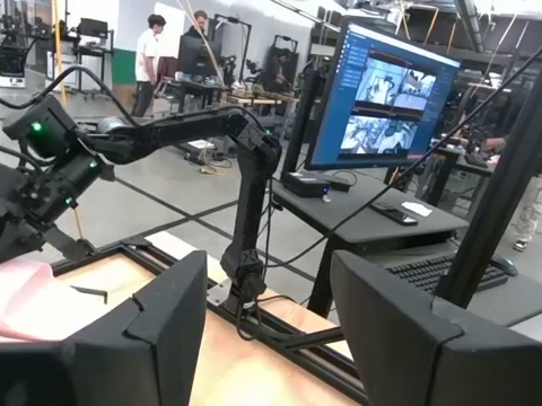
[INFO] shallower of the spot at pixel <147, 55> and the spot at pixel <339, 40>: the spot at pixel <339, 40>
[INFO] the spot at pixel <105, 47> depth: 5.40 m
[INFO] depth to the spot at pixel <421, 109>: 1.33 m
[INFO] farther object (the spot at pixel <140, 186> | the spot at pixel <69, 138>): the spot at pixel <140, 186>
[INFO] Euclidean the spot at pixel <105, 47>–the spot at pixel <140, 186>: 3.15 m
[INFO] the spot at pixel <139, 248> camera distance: 0.96 m
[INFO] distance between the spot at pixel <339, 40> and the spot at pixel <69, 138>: 0.74 m
